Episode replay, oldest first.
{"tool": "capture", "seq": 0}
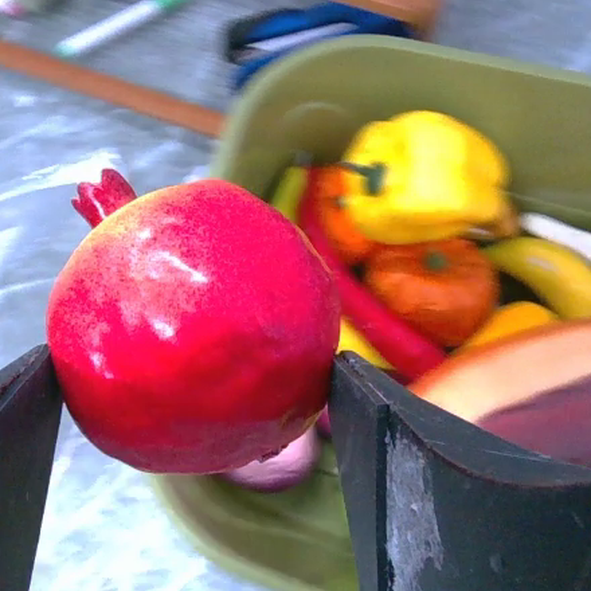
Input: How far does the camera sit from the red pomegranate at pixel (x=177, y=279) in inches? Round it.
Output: approximately 5in
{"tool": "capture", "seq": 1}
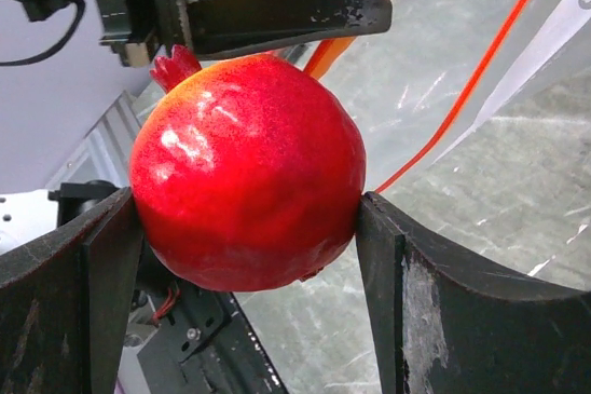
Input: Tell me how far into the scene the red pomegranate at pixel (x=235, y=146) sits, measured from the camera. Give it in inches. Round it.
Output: approximately 5in
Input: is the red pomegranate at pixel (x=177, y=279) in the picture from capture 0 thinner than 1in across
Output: no
